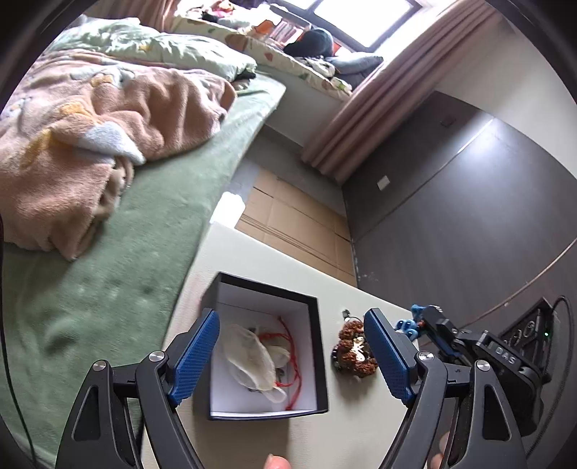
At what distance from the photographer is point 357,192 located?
1505 millimetres

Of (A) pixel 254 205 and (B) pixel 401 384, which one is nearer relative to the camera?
(B) pixel 401 384

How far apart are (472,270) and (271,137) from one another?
1530 millimetres

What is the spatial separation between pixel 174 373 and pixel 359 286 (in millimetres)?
1124

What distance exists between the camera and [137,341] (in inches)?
5.78

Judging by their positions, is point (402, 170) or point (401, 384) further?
point (402, 170)

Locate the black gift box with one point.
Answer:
(265, 346)

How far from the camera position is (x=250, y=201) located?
1.034 meters

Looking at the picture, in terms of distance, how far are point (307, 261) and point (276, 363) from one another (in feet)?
2.685

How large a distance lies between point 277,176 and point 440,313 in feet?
4.140

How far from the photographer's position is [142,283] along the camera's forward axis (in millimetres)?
176

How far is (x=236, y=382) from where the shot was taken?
0.573 ft

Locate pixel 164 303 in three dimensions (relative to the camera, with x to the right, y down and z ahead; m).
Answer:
(-0.120, 0.051, 0.184)

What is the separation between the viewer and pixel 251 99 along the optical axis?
64.8 centimetres

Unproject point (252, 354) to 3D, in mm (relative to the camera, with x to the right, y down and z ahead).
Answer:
(-34, 94, 183)

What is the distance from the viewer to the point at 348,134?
52.85 inches

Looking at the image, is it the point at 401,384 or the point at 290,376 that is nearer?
the point at 401,384

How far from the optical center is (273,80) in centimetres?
107.4

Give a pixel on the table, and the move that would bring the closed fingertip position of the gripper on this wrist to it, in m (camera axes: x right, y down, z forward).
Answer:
(252, 260), offset (-0.046, -0.023, 0.142)
